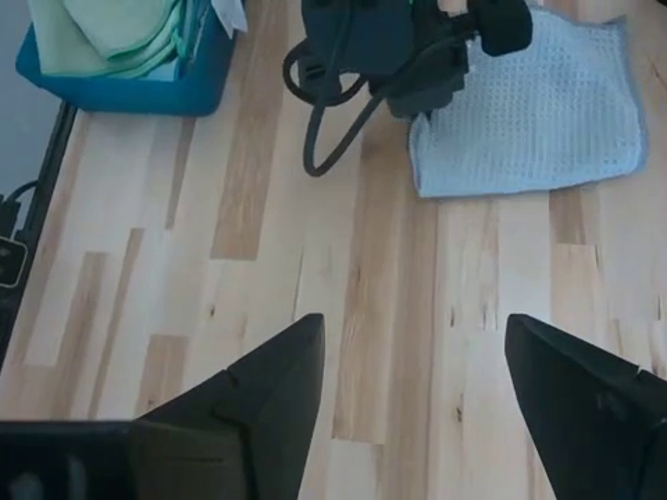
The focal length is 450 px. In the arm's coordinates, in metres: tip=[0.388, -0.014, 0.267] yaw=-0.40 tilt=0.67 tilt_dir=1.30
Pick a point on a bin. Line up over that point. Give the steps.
Bin: at (121, 85)
Going straight down, the gripper lands at: (417, 376)
Offset right in the image ≈ -0.272 m
Offset up in the image ≈ 0.262 m
Image right, in the arm's axes = (cos(yaw), sin(yaw)) = (cos(-0.40), sin(-0.40)) = (0.921, -0.389)
Image up, in the arm's axes = (-sin(yaw), cos(yaw)) = (0.389, 0.921)
Move = offset right × image right + offset up × image up = -0.272 × (0.921, -0.389) + 0.262 × (0.389, 0.921) = (-0.149, 0.347) m
Target = tip + move = (0.388, -0.014) + (-0.149, 0.347) = (0.239, 0.333) m
Length of the move = √((-0.149)² + 0.347²) = 0.378 m
Lined up before moving (within 0.02 m)? 0.378 ≥ 0.02, so no
